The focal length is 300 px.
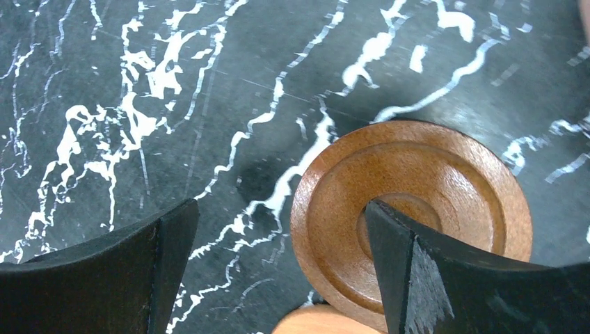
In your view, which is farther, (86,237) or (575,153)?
(86,237)

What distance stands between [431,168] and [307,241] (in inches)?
2.73

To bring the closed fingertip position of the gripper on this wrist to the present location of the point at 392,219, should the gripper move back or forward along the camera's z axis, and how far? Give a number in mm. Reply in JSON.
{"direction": "back", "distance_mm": 38}

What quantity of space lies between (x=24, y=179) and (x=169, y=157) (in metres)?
0.143

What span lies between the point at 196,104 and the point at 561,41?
17.3cm

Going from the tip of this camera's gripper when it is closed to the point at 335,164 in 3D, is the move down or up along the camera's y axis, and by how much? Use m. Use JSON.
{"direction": "up", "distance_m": 0.020}

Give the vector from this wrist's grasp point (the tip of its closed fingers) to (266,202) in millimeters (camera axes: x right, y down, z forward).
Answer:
(-9, 1, 25)

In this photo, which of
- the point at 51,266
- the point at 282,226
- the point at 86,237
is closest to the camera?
the point at 51,266

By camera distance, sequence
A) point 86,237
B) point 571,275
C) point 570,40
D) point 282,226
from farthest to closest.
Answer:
point 86,237, point 282,226, point 570,40, point 571,275

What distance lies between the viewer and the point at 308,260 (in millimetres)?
156

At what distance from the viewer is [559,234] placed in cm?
13.3

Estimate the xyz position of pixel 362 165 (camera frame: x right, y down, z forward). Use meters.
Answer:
(0.031, -0.002, 0.141)

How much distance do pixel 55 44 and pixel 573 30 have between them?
11.01 inches

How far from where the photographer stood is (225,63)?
0.164m

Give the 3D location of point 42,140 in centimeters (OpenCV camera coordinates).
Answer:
(-18.6, -2.1, 21.9)

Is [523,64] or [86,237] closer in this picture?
[523,64]

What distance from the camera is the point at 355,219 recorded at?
5.84 inches

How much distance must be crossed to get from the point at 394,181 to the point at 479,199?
1.41 inches

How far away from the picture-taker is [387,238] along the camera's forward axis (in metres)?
0.116

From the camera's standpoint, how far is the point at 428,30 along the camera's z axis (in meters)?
0.132

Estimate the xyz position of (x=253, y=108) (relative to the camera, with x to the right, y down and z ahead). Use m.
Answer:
(-0.023, -0.034, 0.164)

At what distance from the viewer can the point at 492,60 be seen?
0.417ft

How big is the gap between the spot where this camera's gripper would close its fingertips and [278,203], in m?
0.023

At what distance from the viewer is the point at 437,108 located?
0.451ft

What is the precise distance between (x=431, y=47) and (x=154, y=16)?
0.149 m

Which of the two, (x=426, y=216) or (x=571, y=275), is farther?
(x=426, y=216)

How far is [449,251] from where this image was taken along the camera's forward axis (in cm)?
8.1
